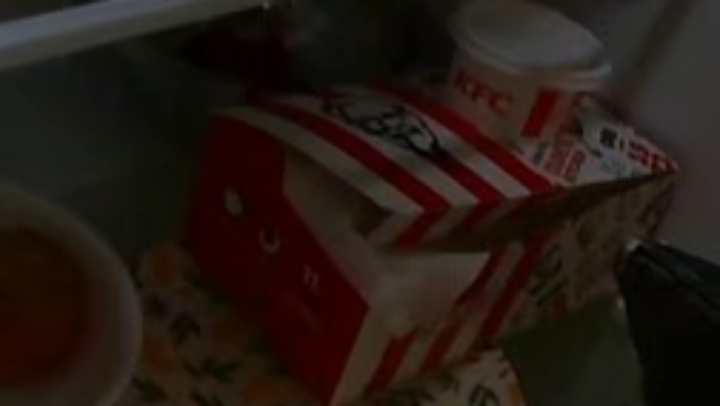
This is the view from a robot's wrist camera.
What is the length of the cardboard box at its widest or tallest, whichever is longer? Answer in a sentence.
The real-world length of the cardboard box comes to approximately 166mm.
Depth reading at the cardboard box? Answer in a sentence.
The depth at the cardboard box is 349mm.
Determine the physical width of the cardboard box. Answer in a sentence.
The breadth of the cardboard box is about 100mm.
